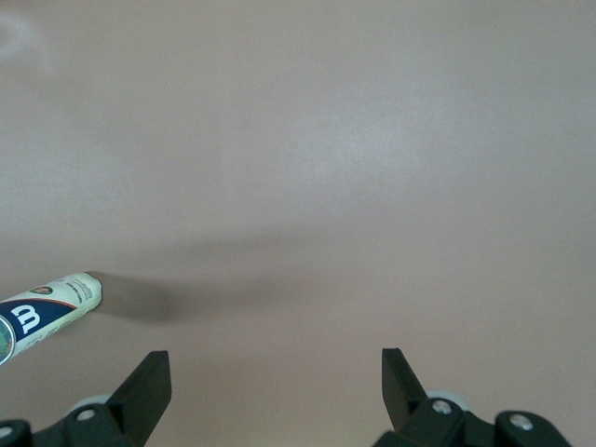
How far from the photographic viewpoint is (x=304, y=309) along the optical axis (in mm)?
643

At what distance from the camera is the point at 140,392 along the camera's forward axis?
0.121m

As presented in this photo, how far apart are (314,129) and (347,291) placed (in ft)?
0.939

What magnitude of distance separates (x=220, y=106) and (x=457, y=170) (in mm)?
415

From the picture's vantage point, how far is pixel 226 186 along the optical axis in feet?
2.034

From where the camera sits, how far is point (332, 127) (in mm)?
603

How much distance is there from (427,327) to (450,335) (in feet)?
0.143

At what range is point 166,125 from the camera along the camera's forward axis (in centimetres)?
60.9

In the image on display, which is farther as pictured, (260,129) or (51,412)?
(51,412)

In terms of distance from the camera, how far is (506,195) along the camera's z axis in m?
0.610

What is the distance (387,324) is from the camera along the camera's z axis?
64.4 cm

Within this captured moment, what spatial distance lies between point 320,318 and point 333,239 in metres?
0.143

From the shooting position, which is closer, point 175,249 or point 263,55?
point 263,55

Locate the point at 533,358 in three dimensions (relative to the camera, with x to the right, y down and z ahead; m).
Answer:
(0.421, 0.242, 0.645)

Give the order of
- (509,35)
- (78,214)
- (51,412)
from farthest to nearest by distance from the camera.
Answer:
1. (51,412)
2. (78,214)
3. (509,35)

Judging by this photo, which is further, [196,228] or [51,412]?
[51,412]

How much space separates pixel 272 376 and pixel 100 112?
0.555 metres

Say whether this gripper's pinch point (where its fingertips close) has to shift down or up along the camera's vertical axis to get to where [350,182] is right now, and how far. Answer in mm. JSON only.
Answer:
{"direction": "up", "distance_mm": 131}

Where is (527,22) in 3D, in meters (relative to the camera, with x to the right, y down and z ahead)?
(0.364, -0.324, 0.572)

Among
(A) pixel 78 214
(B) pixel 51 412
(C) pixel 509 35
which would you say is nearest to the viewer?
(C) pixel 509 35

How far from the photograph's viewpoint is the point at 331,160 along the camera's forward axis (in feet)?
2.002

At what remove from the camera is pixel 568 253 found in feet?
2.031

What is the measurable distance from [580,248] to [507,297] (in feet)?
0.489

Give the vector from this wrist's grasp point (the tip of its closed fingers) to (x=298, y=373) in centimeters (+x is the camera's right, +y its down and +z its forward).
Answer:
(0.8, 21.3, 49.4)

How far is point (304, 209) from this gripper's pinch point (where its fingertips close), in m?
0.467

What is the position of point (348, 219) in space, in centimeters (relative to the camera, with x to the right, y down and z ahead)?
(8.4, -1.0, 62.2)

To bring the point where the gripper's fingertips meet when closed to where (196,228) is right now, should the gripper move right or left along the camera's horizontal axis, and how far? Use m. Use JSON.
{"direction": "left", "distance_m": 0.169}
